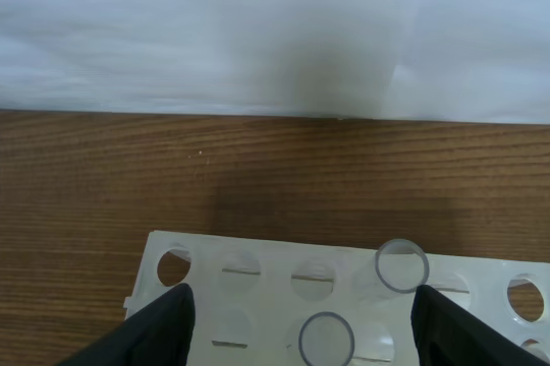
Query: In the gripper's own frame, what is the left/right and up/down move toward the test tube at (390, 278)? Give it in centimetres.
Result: You'd move 3.7 cm to the right and 2.3 cm down.
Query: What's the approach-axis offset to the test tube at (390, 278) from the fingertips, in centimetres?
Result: Still 3.8 cm.
